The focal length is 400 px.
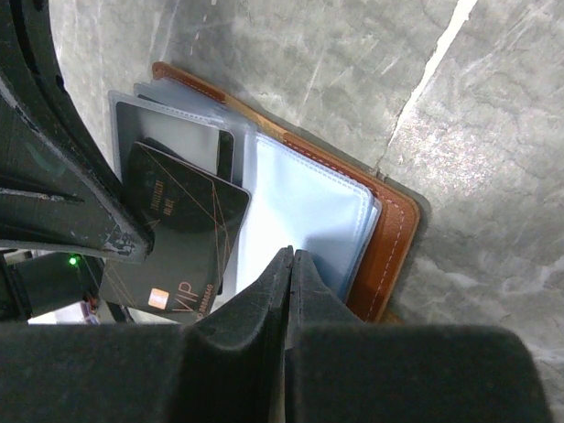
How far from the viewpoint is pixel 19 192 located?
16.1 cm

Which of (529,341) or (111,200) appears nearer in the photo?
(529,341)

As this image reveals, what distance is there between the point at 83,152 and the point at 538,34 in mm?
163

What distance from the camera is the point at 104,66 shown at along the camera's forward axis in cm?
27.8

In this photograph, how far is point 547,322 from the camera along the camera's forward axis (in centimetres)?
9.2

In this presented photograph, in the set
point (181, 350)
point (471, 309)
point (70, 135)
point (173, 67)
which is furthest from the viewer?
point (173, 67)

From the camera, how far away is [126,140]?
18.1 centimetres

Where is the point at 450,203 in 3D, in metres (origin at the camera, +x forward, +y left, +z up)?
(0.104, -0.045, 0.002)

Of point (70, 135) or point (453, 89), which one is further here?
point (70, 135)

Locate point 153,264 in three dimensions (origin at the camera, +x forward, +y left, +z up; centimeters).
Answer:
(19.3, 6.1, -2.5)

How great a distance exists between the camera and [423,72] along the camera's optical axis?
101 millimetres

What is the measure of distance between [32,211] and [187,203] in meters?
0.062

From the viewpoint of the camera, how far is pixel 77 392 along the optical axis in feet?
0.102

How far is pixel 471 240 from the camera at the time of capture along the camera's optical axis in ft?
0.335

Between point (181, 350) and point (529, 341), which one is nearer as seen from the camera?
point (181, 350)

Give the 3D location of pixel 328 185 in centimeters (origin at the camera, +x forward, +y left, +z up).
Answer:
(13.1, -1.6, 0.9)

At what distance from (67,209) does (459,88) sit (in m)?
0.156

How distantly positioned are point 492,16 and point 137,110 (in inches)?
5.72

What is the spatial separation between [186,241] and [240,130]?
0.199ft

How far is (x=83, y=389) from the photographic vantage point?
0.031 m

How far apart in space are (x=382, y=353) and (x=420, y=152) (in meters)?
0.086

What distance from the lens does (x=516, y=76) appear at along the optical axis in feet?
0.275

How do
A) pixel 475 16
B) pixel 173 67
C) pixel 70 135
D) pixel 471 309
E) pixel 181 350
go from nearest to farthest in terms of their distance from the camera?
pixel 181 350 < pixel 475 16 < pixel 471 309 < pixel 70 135 < pixel 173 67
